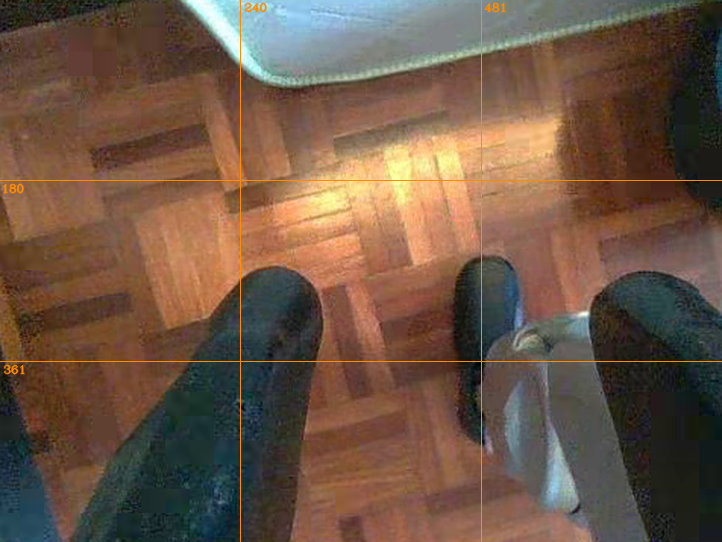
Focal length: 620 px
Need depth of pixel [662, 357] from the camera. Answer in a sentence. It's roughly 7.6 cm from the lens.
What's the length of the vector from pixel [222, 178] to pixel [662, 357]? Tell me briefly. Around 60.9 cm, point to point.
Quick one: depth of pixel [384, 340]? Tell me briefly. Close to 65.0 cm.
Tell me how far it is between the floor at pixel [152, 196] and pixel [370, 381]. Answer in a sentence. It comes to 30.0 cm.
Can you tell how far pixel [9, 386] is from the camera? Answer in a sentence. The depth is 67.7 cm.
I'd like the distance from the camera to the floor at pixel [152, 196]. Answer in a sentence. I'd say 65.4 cm.
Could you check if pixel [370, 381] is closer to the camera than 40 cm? no
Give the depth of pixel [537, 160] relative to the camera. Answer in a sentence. The depth is 62.5 cm.
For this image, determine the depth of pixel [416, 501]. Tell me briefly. Roughly 66.2 cm.
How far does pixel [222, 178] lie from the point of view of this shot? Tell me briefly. Depth: 64.7 cm.
